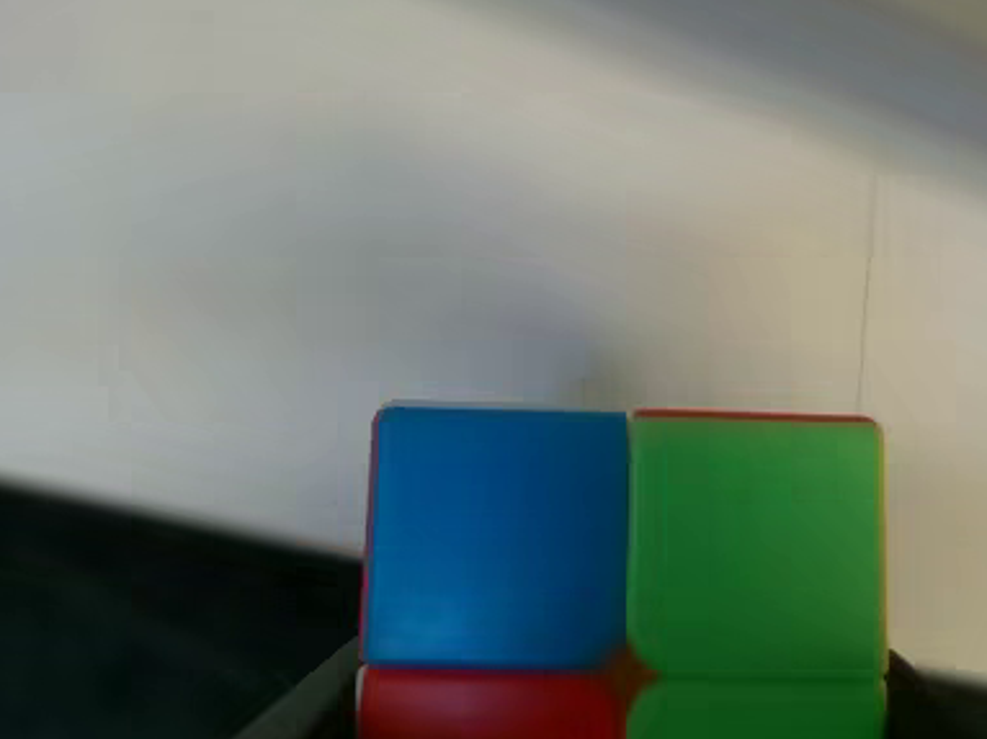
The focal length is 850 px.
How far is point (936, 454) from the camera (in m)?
0.226
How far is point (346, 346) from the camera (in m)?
0.181
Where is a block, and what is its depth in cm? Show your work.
Pixel: (498, 482)
Edge pixels: (493, 669), (500, 411)
Size in the image = √((500 - 493)² + (669 - 411)²) = 258 px
Actual size ≈ 2.4 cm
Distance from the camera = focal length × actual size / size in the image = 850 × 2.4 / 258 = 7.9 cm
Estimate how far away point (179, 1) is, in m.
0.192
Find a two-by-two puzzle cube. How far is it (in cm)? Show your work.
Pixel: (622, 701)
Edge pixels: (364, 629), (882, 629)
Size in the image = 882 - 364 = 518 px
Actual size ≈ 4.8 cm
Distance from the camera = focal length × actual size / size in the image = 850 × 4.8 / 518 = 7.9 cm
